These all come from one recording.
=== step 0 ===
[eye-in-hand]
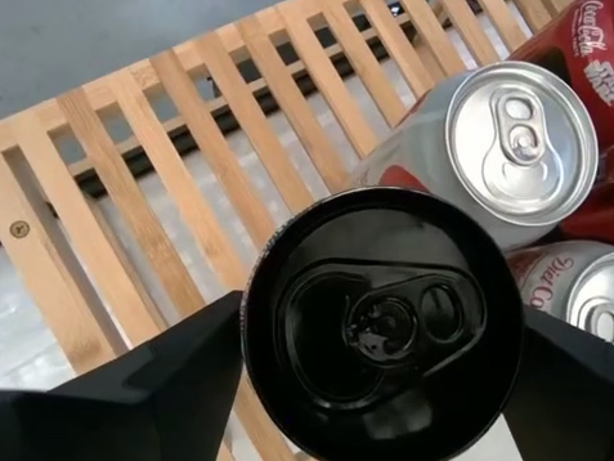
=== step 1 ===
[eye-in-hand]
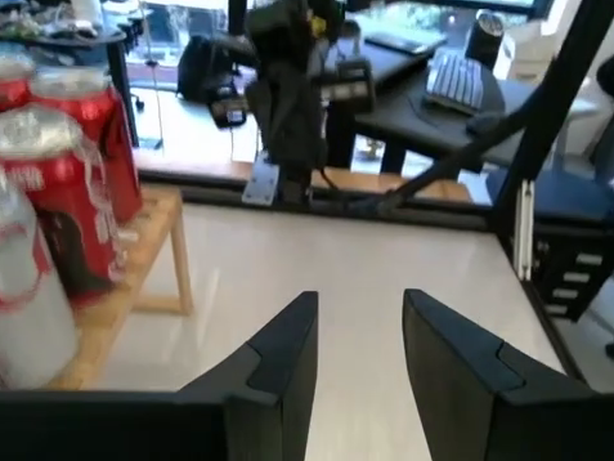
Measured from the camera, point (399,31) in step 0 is 26.1 cm away.
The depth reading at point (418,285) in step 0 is 8.4 cm.
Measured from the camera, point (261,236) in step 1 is 65.9 cm away.
